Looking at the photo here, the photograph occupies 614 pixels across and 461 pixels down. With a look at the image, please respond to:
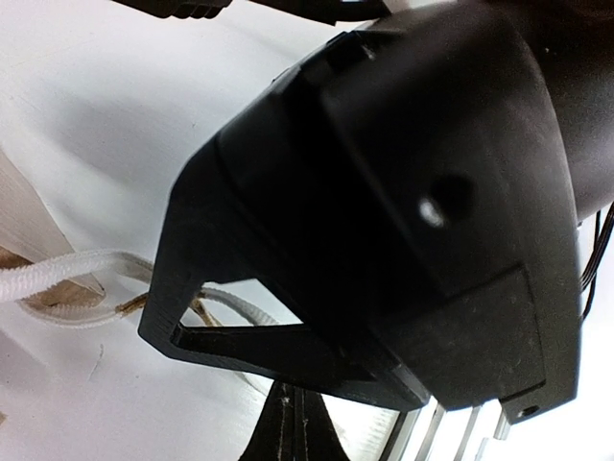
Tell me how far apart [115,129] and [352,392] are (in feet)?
0.56

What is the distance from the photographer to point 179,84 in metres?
0.18

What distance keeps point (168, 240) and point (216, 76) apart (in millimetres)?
170

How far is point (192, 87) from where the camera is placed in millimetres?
179

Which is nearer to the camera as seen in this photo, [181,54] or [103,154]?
[103,154]

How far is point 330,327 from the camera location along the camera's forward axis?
46 millimetres

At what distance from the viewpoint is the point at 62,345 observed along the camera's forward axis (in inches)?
4.58

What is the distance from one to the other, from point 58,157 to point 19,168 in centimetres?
2.4

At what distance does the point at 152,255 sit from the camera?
0.14 m

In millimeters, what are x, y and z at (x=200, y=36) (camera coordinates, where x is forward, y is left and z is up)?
(194, 67, 128)

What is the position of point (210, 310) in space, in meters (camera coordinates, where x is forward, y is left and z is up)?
(0.144, 0.040, -0.039)

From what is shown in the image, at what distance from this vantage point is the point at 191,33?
0.633ft

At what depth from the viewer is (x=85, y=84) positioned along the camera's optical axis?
15.8cm

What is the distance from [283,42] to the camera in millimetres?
215

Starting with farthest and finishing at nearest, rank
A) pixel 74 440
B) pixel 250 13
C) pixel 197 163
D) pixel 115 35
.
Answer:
pixel 250 13, pixel 115 35, pixel 74 440, pixel 197 163

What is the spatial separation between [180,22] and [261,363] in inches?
8.85

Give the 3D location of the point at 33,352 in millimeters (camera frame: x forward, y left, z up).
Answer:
(110, 122, -59)

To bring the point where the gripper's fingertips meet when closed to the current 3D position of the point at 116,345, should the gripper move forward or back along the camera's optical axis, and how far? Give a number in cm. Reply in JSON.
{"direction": "forward", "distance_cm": 3.3}

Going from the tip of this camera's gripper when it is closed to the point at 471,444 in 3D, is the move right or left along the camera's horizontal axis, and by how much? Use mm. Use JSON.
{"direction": "right", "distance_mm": 104}

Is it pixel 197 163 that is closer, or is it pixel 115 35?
pixel 197 163

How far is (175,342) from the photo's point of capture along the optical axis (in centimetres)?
8.7

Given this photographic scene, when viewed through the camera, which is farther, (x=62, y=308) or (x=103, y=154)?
(x=103, y=154)

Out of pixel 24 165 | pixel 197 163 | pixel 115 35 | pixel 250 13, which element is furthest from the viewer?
pixel 250 13

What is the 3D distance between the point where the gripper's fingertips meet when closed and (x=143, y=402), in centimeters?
7.9

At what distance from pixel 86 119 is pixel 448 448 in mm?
275

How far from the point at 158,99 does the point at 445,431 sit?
0.25 meters

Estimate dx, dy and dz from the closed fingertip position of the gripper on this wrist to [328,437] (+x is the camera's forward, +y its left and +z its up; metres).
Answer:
(-0.030, -0.007, 0.005)
